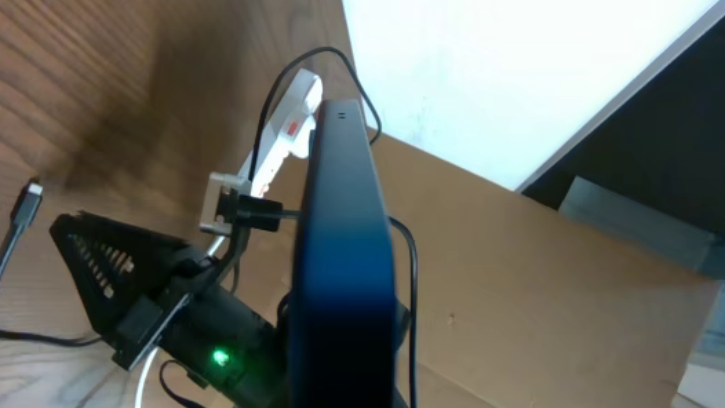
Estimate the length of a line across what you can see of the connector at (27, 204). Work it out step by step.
Physical size ≈ 3.5 cm
Edges: (18, 226), (37, 180)
Size in the image = √((37 - 18)² + (226 - 180)²) = 50 px
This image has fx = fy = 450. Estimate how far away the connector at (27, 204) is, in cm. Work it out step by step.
Distance = focal length × physical size / size in the image = 450 × 3.5 / 50 = 31.5 cm
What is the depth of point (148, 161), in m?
0.398
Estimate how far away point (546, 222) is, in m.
0.916
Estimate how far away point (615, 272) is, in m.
0.870
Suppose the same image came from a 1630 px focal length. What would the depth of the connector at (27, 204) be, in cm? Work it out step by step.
Distance = focal length × physical size / size in the image = 1630 × 3.5 / 50 = 114.1 cm
